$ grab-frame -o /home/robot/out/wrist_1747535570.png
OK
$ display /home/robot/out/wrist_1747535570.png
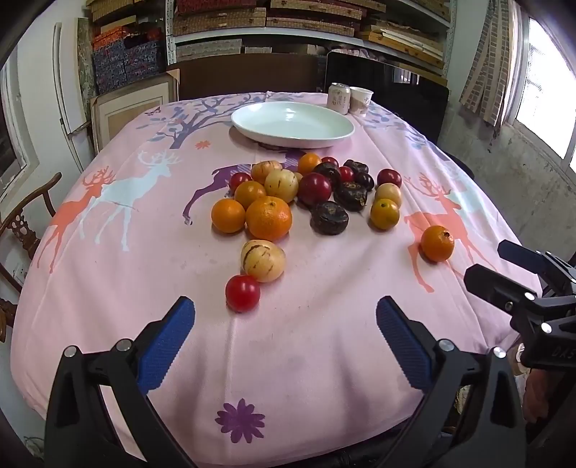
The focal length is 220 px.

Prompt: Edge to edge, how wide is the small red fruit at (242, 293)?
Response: Maybe 28 millimetres.

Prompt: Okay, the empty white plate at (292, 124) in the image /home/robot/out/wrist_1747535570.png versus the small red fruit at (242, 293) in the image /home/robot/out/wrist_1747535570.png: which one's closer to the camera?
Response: The small red fruit is closer to the camera.

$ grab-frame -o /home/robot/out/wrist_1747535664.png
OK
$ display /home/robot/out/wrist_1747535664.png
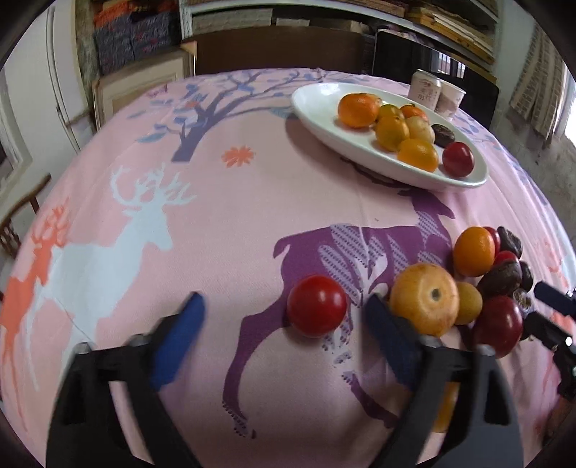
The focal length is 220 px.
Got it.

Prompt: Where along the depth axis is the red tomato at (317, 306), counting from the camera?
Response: The camera is 93 millimetres from the red tomato at (317, 306).

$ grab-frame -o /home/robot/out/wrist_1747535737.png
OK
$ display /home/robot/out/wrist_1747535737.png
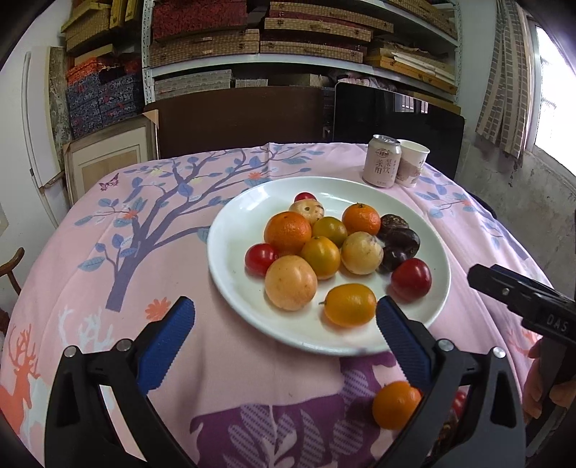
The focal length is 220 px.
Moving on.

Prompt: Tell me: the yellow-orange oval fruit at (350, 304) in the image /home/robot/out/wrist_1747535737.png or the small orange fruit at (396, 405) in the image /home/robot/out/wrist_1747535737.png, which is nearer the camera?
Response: I'd say the small orange fruit.

